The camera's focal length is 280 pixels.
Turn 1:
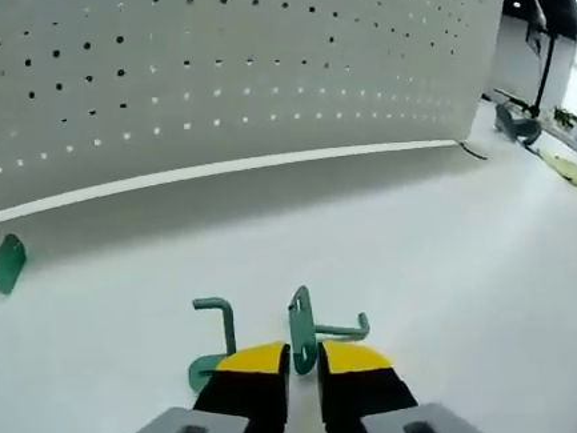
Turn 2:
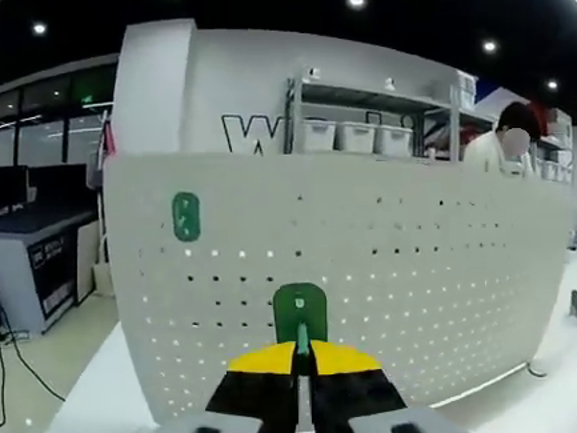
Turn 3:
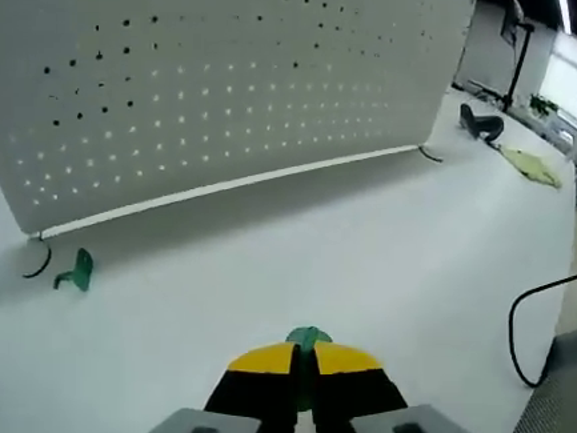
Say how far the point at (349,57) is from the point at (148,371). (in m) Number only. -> 0.395
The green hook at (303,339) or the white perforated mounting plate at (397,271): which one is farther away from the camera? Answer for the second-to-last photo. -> white perforated mounting plate
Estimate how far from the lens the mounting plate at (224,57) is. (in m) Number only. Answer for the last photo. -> 0.240
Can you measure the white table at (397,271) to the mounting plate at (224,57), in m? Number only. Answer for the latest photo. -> 0.282
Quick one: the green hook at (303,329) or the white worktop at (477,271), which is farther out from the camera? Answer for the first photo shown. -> white worktop
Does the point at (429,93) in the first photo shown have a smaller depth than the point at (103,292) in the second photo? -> yes
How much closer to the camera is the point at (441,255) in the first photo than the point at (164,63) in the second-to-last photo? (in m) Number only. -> 1.900
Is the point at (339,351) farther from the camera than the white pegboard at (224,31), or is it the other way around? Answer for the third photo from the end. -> white pegboard at (224,31)
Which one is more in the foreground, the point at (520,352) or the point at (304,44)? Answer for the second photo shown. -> point at (520,352)
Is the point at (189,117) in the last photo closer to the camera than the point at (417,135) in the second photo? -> yes
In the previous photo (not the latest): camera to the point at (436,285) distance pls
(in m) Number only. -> 0.290
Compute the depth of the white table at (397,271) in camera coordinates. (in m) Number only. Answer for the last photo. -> 0.281
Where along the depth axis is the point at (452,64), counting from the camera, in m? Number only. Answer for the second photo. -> 2.765
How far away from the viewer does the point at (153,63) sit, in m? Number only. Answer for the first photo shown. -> 0.168
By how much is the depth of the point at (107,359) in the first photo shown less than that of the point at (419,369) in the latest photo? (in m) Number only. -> 0.091
